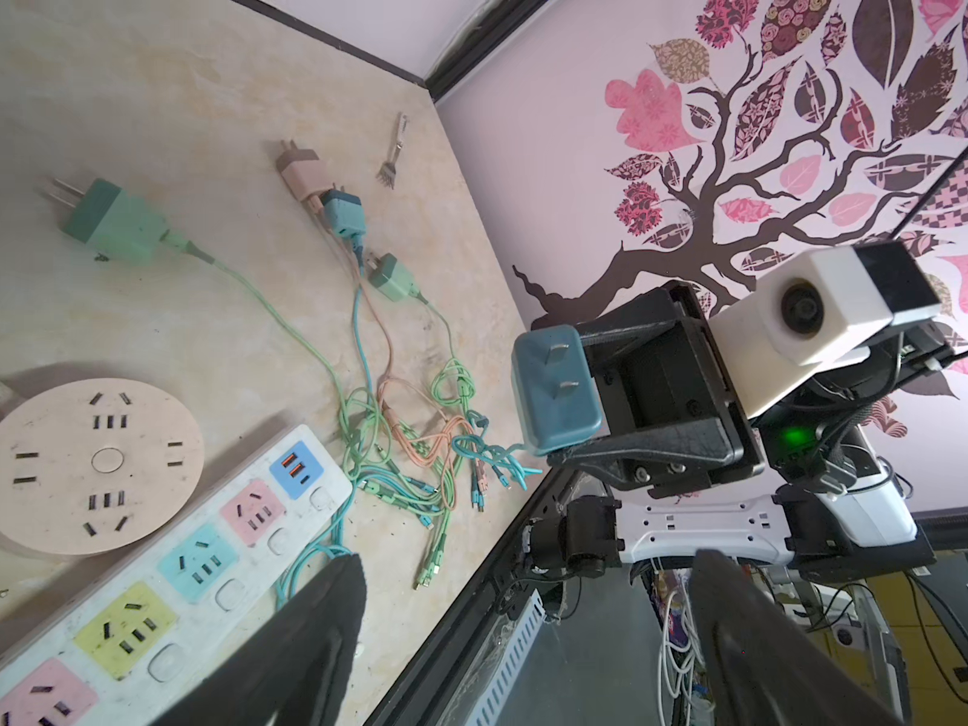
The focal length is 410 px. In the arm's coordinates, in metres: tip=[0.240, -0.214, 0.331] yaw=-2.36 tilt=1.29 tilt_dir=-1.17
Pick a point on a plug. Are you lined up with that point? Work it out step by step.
Plug: at (556, 389)
Going straight down, the gripper lands at: (127, 635)
Gap right in the picture: about 0.027 m
Gap up in the picture: about 0.062 m
Picture right, in the arm's axes = (cos(yaw), sin(yaw)) = (cos(-2.36), sin(-2.36)) = (-0.710, -0.704)
Picture up, in the arm's axes = (-sin(yaw), cos(yaw)) = (0.704, -0.710)
Move = gap right * picture right + gap up * picture up = 0.027 * (-0.710, -0.704) + 0.062 * (0.704, -0.710) = (0.024, -0.063) m
Goal = tip + move = (0.240, -0.214) + (0.024, -0.063) = (0.264, -0.277) m
Length of the move = sqrt(0.024^2 + (-0.063)^2) = 0.067 m
Lined up (within 0.02 m)? 0.067 >= 0.02, so no
